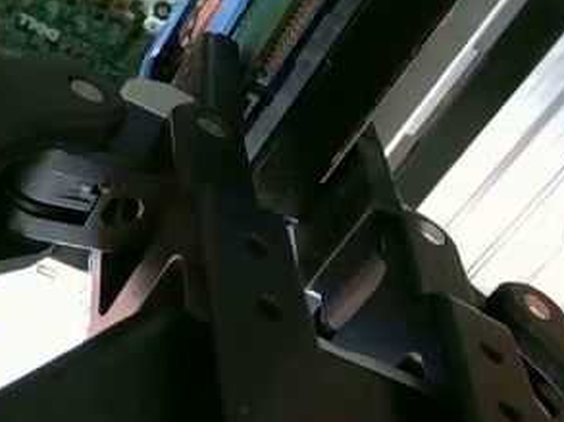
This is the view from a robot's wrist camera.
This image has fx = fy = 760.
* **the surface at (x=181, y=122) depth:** 11.2 cm
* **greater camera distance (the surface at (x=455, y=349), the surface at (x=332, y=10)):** the surface at (x=332, y=10)
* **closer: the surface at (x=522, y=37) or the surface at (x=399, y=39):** the surface at (x=399, y=39)
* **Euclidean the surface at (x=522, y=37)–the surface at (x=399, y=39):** 18.6 cm
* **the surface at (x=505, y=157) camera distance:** 53.3 cm
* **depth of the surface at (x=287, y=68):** 13.7 cm
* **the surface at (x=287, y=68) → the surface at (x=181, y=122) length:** 3.2 cm
